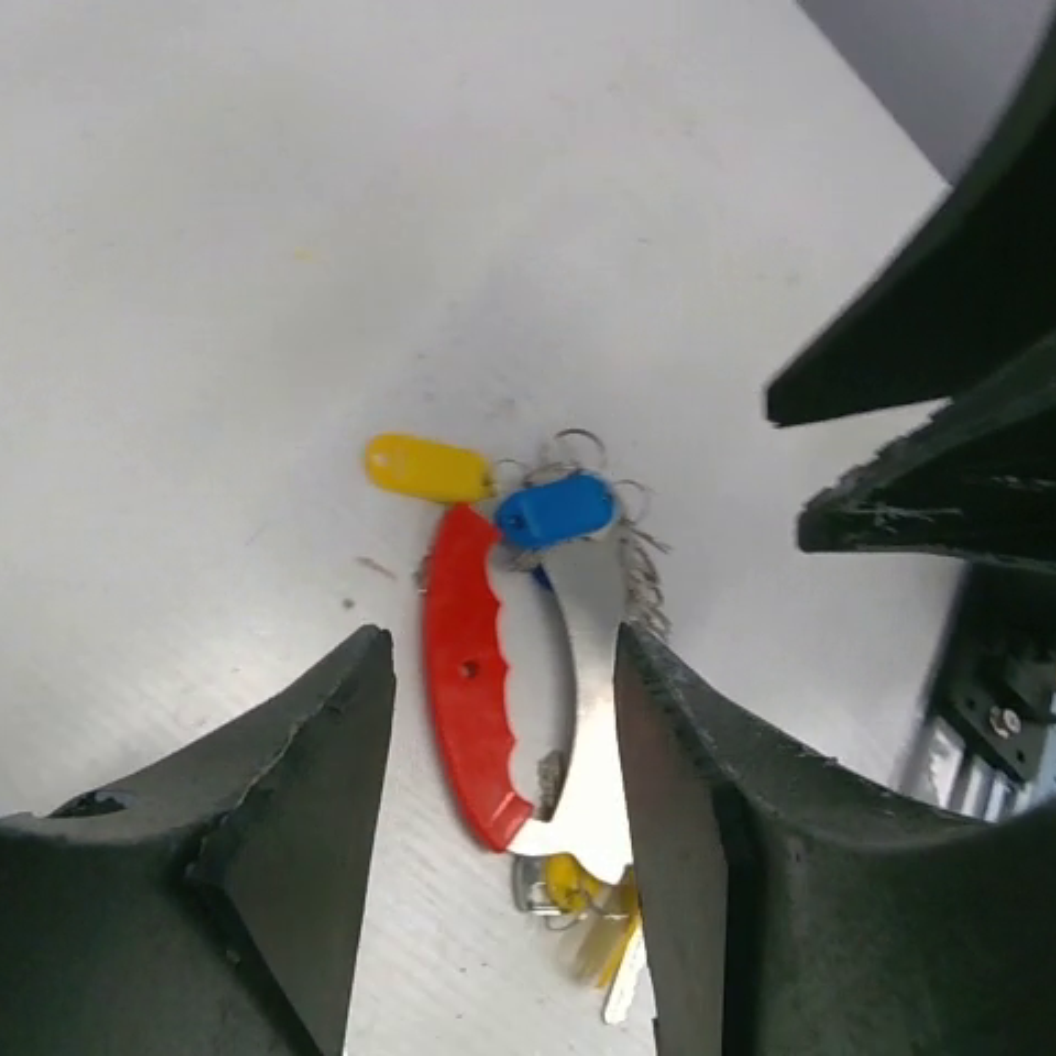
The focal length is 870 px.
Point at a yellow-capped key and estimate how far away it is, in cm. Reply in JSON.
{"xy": [405, 463], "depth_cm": 30.4}
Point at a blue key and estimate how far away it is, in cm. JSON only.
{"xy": [573, 507], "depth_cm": 31.9}
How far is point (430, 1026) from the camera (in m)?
0.25
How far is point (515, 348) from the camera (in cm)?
34.6
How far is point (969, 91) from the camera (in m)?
0.58
